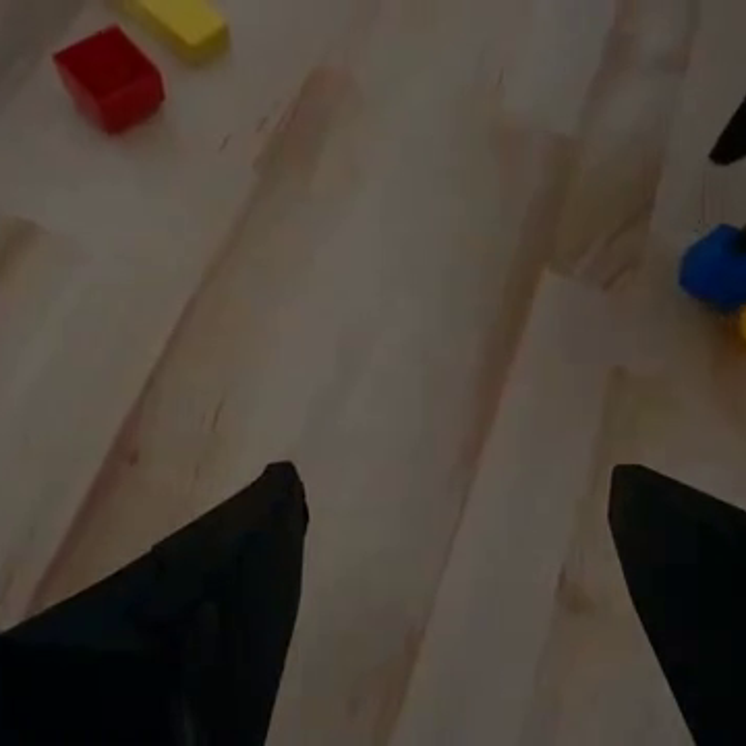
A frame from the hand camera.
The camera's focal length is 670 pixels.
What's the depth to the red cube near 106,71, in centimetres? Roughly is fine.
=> Roughly 29 centimetres from the viewpoint.
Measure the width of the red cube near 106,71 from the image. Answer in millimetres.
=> It measures about 36 millimetres.
